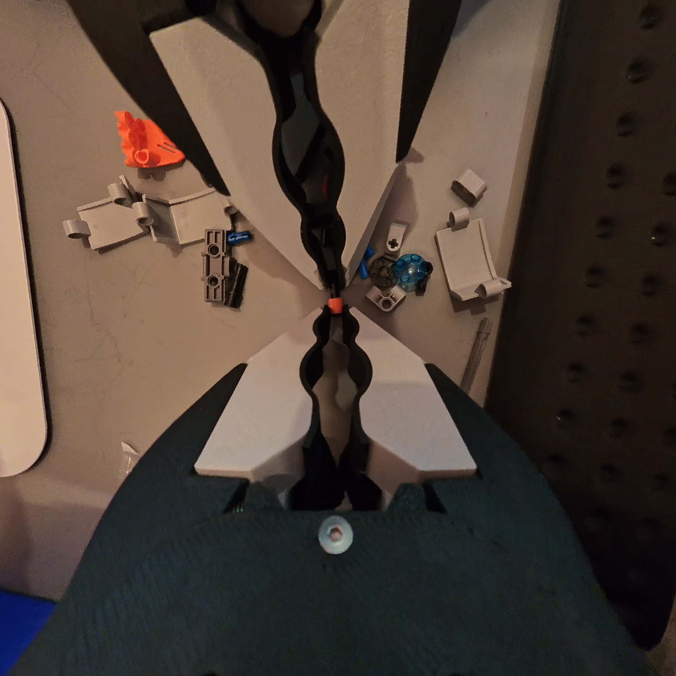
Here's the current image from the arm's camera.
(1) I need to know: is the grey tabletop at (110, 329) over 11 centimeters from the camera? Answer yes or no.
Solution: Yes.
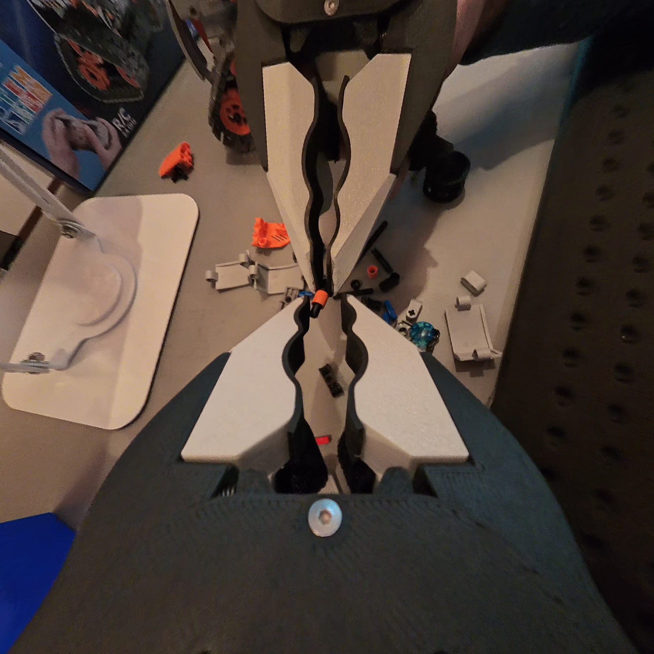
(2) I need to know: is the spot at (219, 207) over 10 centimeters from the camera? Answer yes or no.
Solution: Yes.
